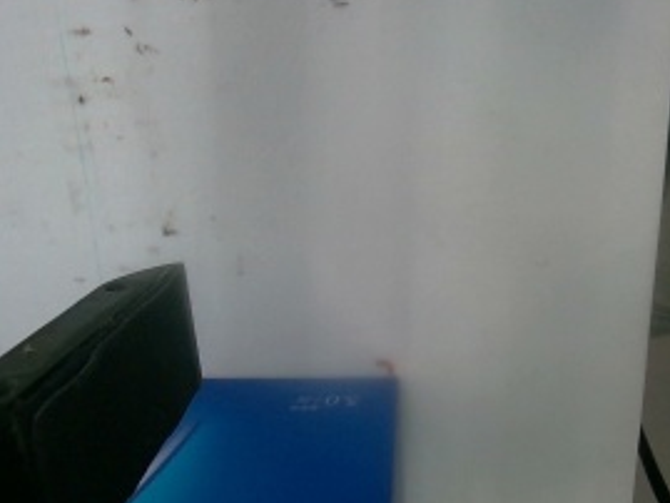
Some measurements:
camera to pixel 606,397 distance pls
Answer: 28.5 centimeters
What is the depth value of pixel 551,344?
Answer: 28.3 centimeters
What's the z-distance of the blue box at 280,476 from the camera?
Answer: 21.7 centimeters
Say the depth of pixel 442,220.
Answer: 27.6 centimeters
